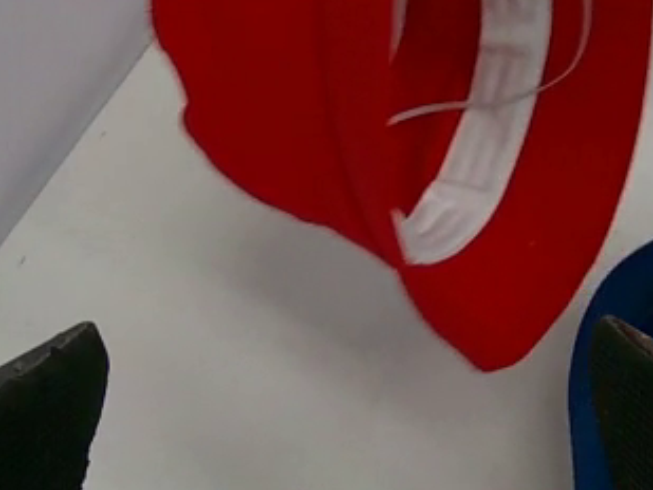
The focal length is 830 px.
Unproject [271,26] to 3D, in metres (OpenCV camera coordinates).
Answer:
(-0.017, -0.069, 0.261)

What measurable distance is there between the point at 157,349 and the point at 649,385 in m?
0.468

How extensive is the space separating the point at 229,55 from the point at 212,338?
0.992 feet

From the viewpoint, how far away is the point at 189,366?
547 mm

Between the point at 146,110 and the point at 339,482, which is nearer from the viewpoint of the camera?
the point at 339,482

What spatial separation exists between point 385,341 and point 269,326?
0.259 feet

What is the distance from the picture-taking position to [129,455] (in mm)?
531

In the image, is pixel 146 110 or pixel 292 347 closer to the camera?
pixel 292 347

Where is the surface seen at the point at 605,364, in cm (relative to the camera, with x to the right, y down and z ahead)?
(4.9, 2.1, 14.3)

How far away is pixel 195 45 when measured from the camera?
29.4 centimetres

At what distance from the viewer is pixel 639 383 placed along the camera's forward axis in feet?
0.412

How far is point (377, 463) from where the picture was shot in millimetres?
492

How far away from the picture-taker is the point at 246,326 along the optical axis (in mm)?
551

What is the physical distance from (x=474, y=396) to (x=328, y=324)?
0.345 feet

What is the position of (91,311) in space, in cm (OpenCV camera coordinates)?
(-16.4, 4.7, 58.3)

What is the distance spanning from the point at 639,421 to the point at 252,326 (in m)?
0.436

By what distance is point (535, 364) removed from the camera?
19.48 inches

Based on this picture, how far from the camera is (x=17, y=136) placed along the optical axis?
607mm

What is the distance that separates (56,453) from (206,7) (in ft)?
0.628

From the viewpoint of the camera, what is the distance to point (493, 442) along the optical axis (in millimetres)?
481
